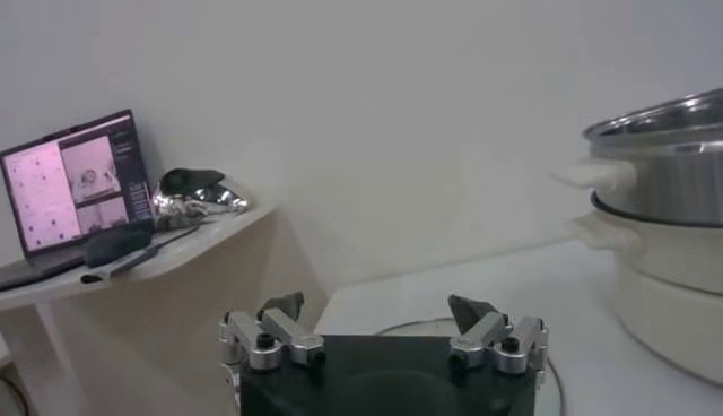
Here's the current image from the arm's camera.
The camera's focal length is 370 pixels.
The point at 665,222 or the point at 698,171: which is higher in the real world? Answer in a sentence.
Of the point at 665,222 and the point at 698,171, the point at 698,171 is higher.
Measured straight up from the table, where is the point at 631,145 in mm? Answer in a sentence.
Relative to the table, the height of the point at 631,145 is 209 millimeters.
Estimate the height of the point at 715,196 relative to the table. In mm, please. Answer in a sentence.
Measured up from the table, the point at 715,196 is at 169 millimeters.
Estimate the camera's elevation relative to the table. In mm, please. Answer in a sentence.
The camera is 273 millimeters above the table.
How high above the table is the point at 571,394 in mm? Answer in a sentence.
Relative to the table, the height of the point at 571,394 is 0 millimeters.
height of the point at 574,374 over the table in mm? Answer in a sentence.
Relative to the table, the height of the point at 574,374 is 0 millimeters.
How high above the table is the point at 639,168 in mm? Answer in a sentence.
The point at 639,168 is 191 millimeters above the table.
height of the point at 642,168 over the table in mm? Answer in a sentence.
The point at 642,168 is 191 millimeters above the table.
